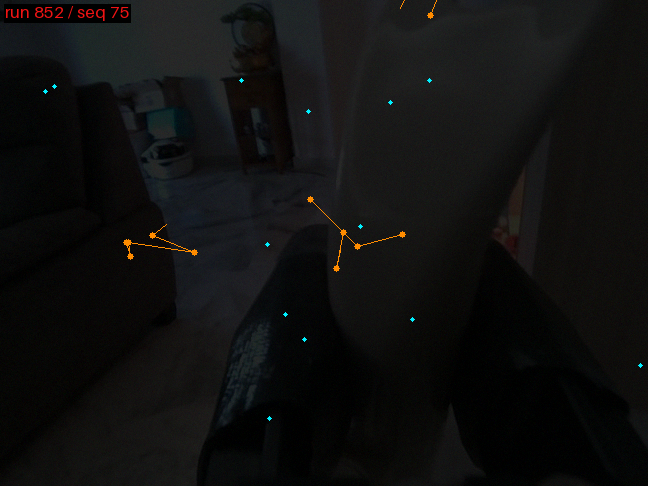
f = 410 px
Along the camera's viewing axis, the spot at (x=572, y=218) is 821 mm out.
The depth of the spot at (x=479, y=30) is 76 mm.
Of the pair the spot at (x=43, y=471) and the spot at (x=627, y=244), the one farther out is the spot at (x=43, y=471).
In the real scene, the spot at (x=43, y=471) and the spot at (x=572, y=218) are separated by 1368 mm, point to point.
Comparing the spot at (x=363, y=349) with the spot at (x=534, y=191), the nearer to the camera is the spot at (x=363, y=349).
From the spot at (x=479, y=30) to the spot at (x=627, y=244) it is 929 mm.
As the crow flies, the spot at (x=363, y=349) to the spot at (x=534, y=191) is 1002 mm.
